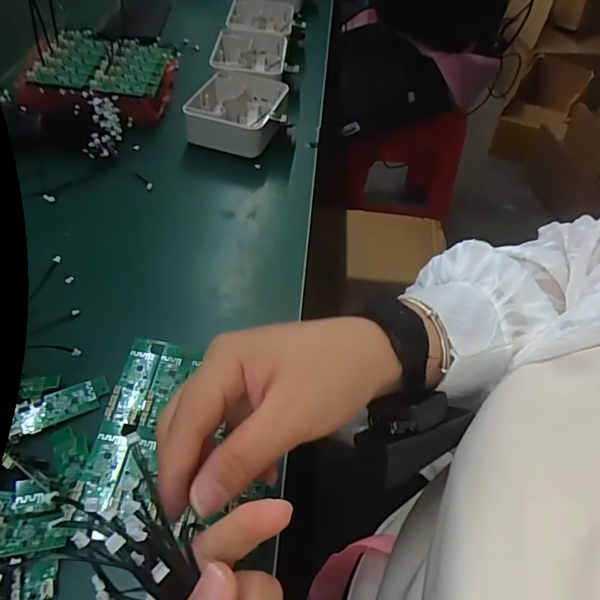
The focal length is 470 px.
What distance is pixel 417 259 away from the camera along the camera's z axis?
107.8cm

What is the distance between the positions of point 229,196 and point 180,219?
0.213 ft

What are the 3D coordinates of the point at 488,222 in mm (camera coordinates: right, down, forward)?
(670, -276, 1665)

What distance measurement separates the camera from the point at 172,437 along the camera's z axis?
0.218 m

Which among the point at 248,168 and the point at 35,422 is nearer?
the point at 35,422

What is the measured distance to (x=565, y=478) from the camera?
7.58 inches

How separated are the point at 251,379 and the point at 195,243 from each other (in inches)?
10.82

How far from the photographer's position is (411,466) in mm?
255

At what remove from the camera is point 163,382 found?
357mm

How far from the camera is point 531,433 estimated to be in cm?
22.1

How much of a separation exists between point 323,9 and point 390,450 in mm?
919

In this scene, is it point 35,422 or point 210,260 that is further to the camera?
point 210,260

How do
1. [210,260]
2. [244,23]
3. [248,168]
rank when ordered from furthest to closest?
1. [244,23]
2. [248,168]
3. [210,260]

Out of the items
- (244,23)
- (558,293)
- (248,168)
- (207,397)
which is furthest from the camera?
(244,23)

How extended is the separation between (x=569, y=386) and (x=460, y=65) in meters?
1.026

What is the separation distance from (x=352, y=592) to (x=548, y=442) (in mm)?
250

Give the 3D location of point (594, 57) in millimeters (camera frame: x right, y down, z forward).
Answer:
(1194, -983, 1895)

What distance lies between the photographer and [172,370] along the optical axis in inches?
14.39

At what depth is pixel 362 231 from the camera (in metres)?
1.073

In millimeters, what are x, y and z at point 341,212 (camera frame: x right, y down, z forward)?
(93, -195, 1040)

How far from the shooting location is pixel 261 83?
24.29 inches

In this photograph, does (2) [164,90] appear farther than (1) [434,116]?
No

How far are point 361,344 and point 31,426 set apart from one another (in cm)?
24.8
